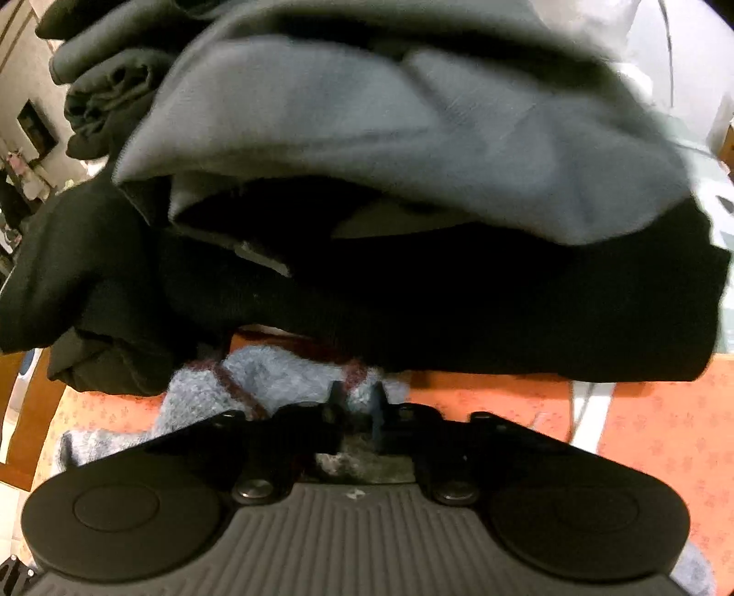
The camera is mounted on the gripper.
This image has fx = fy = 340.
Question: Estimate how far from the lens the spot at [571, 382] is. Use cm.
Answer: Depth: 17.7 centimetres.

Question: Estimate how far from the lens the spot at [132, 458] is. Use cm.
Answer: Depth: 5.6 centimetres.

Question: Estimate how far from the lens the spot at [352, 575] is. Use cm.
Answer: Depth: 3.6 centimetres.

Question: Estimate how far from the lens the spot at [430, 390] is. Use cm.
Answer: Depth: 20.1 centimetres.

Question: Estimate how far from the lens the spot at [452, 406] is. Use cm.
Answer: Depth: 19.2 centimetres.

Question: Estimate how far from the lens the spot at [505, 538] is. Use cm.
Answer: Depth: 4.0 centimetres.

